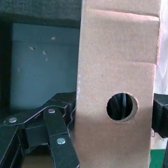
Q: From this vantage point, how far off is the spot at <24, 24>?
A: 44.5 centimetres
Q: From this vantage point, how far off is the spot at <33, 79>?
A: 48.5 centimetres
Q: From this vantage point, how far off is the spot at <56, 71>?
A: 48.6 centimetres
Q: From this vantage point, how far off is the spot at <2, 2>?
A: 35.5 centimetres
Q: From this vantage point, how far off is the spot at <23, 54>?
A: 47.5 centimetres
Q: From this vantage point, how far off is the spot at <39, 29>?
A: 45.1 centimetres
